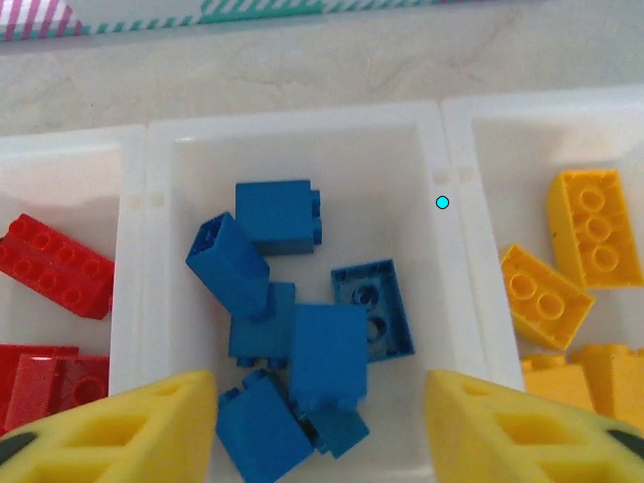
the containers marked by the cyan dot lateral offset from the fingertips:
right by 48 millimeters
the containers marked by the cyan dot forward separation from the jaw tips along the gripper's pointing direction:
75 millimeters
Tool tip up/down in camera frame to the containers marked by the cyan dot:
up
